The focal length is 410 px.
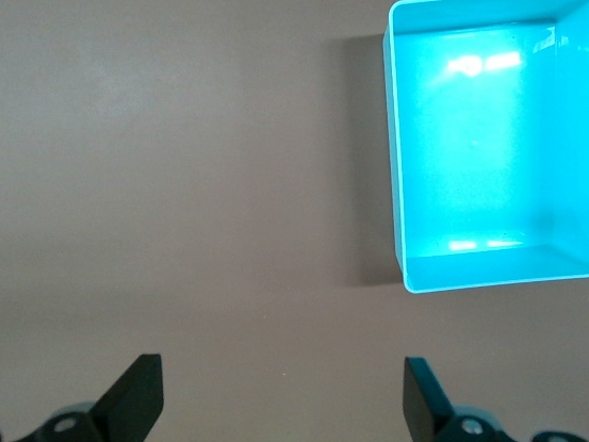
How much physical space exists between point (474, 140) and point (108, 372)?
2.050 ft

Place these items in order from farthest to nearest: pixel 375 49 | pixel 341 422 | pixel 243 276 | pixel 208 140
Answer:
pixel 341 422
pixel 243 276
pixel 208 140
pixel 375 49

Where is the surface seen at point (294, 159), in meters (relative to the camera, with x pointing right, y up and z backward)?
(0.001, 0.083, -0.552)

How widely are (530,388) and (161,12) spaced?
742mm

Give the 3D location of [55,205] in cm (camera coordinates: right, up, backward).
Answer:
(-32.9, 2.2, -58.1)

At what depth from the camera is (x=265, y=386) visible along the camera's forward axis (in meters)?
0.62

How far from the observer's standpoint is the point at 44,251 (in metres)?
0.60

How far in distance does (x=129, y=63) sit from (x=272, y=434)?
57.2 centimetres

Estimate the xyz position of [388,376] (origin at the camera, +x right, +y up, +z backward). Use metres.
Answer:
(0.141, -0.233, -0.611)

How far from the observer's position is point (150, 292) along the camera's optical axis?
1.974 feet

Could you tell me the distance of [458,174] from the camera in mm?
544

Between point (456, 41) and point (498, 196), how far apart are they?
0.21 metres

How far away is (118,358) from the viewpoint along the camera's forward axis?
626 mm

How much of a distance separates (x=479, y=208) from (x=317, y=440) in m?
0.43

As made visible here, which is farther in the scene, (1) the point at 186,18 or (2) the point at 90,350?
(2) the point at 90,350

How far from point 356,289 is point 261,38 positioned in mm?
359

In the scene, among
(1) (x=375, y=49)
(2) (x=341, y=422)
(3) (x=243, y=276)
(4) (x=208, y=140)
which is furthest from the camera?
(2) (x=341, y=422)

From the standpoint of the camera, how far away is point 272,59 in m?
0.53

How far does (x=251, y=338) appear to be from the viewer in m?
0.61

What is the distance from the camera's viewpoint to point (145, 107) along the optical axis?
54.8cm

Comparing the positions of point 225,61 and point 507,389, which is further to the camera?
point 507,389

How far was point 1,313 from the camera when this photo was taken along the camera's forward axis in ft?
2.03
